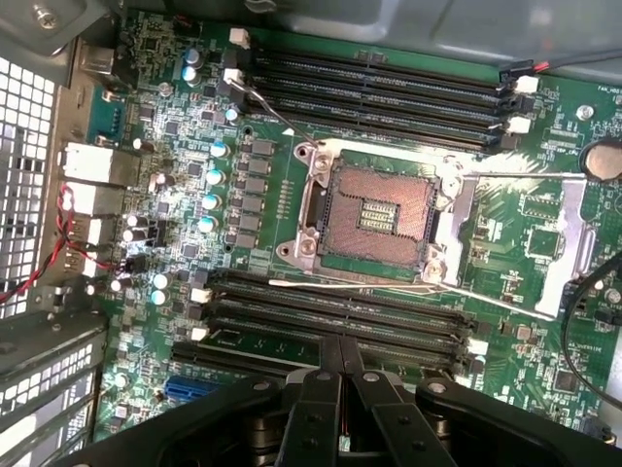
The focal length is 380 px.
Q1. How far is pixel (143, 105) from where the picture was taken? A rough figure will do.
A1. 22 cm

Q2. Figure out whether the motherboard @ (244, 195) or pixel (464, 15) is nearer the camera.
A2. pixel (464, 15)

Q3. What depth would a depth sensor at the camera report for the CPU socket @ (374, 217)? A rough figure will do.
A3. 21 cm

